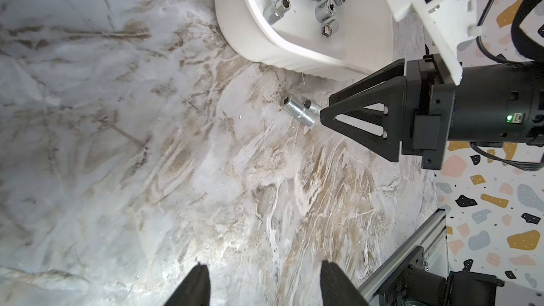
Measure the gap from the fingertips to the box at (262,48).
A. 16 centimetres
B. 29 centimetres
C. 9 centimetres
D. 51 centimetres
A. 16 centimetres
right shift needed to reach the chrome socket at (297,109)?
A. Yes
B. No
A. Yes
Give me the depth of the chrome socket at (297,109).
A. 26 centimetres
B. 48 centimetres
A. 26 centimetres
